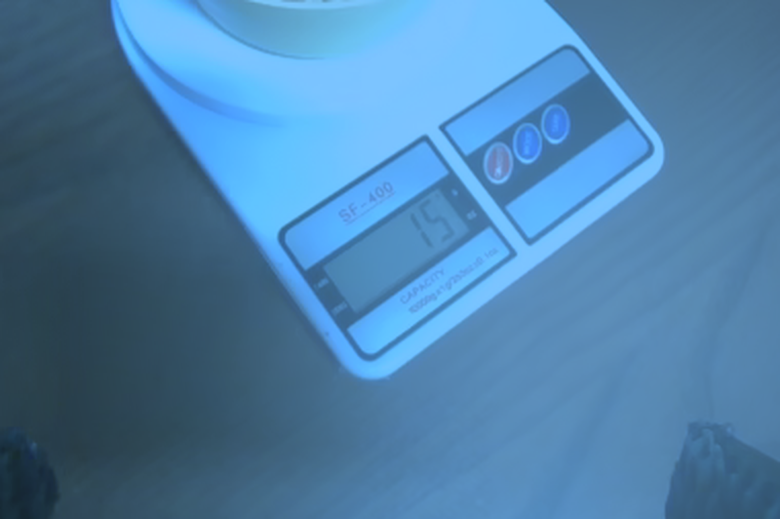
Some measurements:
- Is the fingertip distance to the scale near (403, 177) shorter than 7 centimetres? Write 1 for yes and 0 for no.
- 0
